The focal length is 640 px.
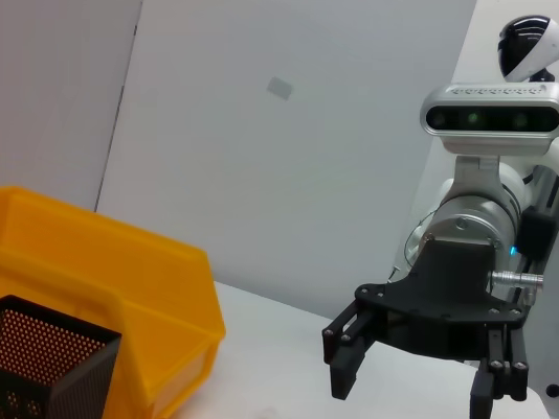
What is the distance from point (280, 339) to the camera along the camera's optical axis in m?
0.700

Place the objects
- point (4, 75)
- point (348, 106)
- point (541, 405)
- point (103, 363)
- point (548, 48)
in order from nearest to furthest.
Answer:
point (103, 363) < point (4, 75) < point (541, 405) < point (348, 106) < point (548, 48)

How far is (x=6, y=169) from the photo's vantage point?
0.639 metres

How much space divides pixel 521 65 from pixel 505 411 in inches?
62.29

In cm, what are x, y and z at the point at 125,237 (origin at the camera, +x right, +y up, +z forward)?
(-12.6, -2.3, 52.4)

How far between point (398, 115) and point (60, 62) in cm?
40.1

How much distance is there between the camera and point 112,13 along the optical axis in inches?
29.69

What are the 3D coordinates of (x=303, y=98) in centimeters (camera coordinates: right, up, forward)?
(3.0, 14.1, 80.9)

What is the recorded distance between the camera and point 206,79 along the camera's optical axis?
820 mm

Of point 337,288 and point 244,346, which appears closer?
point 244,346

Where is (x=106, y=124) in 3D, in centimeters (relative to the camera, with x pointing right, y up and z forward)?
(-22.1, 10.9, 81.9)

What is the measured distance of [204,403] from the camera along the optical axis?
1.722 ft

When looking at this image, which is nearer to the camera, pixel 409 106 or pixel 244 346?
pixel 244 346

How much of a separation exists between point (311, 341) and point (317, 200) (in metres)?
0.195

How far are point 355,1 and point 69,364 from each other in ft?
1.912

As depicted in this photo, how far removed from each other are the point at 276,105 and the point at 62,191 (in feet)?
0.928

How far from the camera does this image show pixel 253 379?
59.0 centimetres

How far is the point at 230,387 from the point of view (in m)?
0.565

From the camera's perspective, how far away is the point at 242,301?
2.582 ft

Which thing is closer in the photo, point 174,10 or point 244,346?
point 244,346

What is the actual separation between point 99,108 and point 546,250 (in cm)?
157.8

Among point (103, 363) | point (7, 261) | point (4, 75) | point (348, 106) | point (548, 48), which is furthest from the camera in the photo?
point (548, 48)

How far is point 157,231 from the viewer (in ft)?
2.814
